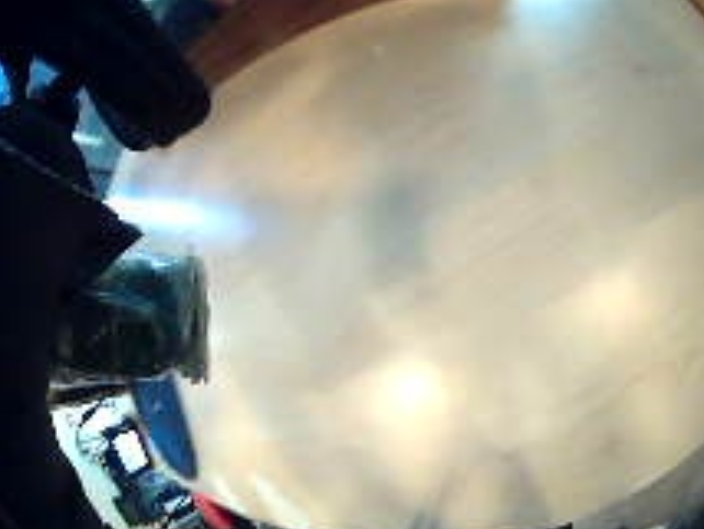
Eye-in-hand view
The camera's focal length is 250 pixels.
What's the camera's distance to point (524, 280) (centimetres)? -> 14.4 centimeters
How far away from the viewer does point (406, 455) sit (centimetres)? -> 14.3 centimeters
Say how far point (498, 320) is from point (551, 280). Use centimetres. -> 4.4 centimeters
Let me know the depth of point (564, 359). Use centimetres. -> 11.8 centimeters
Say the depth of point (580, 392). Use centimetres. -> 10.6 centimeters
how about point (544, 448), is it farther than 20 centimeters from the camera
Answer yes or no. -> no
Give the depth of point (498, 320) relative to the camera. Use centimetres. -> 14.5 centimeters
